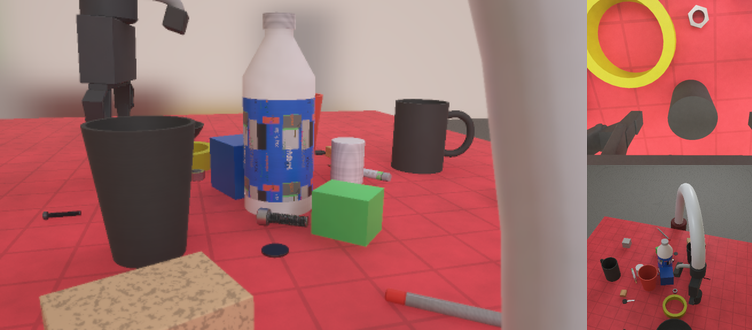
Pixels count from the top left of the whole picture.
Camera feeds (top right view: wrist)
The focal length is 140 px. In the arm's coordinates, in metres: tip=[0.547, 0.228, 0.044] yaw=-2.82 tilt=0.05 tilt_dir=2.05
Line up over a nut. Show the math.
Nut: pixel (704, 13)
Going straight down, the gripper lands at: (695, 117)
Gap right in the image ≈ 0.009 m
Gap up in the image ≈ 0.093 m
Image right, in the arm's axes = (cos(yaw), sin(yaw)) = (cos(-2.82), sin(-2.82)) = (-0.949, -0.316)
Image up, in the arm's axes = (-sin(yaw), cos(yaw)) = (0.316, -0.949)
Move = gap right × image right + gap up × image up = 0.009 × (-0.949, -0.316) + 0.093 × (0.316, -0.949) = (0.021, -0.091) m
New position = tip + move = (0.547, 0.228) + (0.021, -0.091) = (0.568, 0.137) m
Length of the move = √(0.021² + (-0.091)²) = 0.093 m
Lined up before moving (within 0.02 m)? 0.093 ≥ 0.02, so no
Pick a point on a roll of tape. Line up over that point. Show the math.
Roll of tape: pixel (594, 53)
Going straight down, the gripper lands at: (695, 117)
Gap right in the image ≈ -0.104 m
Gap up in the image ≈ 0.054 m
Image right, in the arm's axes = (cos(yaw), sin(yaw)) = (cos(-2.82), sin(-2.82)) = (-0.949, -0.316)
Image up, in the arm's axes = (-sin(yaw), cos(yaw)) = (0.316, -0.949)
Move = gap right × image right + gap up × image up = -0.104 × (-0.949, -0.316) + 0.054 × (0.316, -0.949) = (0.116, -0.018) m
New position = tip + move = (0.547, 0.228) + (0.116, -0.018) = (0.663, 0.210) m
Length of the move = √(0.116² + (-0.018)²) = 0.117 m
Lined up before moving (within 0.02 m)? 0.117 ≥ 0.02, so no
